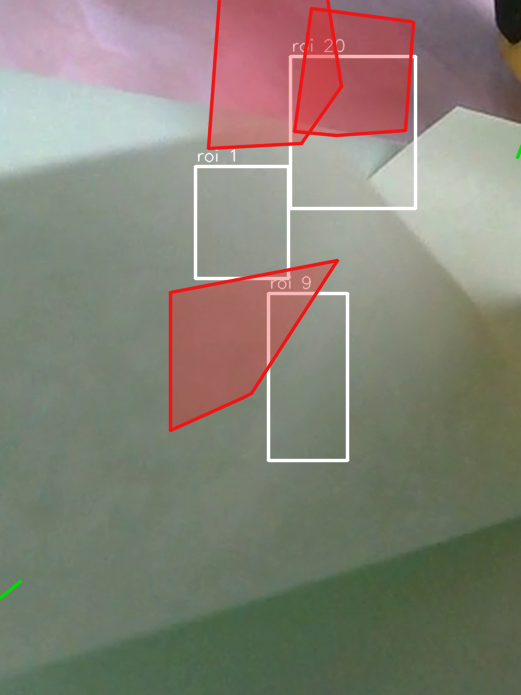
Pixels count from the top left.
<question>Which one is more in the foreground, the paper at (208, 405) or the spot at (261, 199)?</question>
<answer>Between the paper at (208, 405) and the spot at (261, 199), the one more in the foreground is the paper at (208, 405).</answer>
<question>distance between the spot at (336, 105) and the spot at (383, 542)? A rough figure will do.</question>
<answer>Taking depth into account, the spot at (336, 105) and the spot at (383, 542) are 3 inches apart.</answer>
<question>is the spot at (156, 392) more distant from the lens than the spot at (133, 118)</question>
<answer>no</answer>
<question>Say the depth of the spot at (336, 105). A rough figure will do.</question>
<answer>In this image, the depth of the spot at (336, 105) is roughly 4 inches.</answer>
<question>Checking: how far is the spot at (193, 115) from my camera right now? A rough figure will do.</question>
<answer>The spot at (193, 115) has a depth from the camera of 4 inches.</answer>
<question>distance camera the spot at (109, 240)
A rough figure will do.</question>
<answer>The distance between the camera and the spot at (109, 240) comes out to 3 inches.</answer>
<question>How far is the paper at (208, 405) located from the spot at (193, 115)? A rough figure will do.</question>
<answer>The 3D distance between the paper at (208, 405) and the spot at (193, 115) comes to 2 inches.</answer>
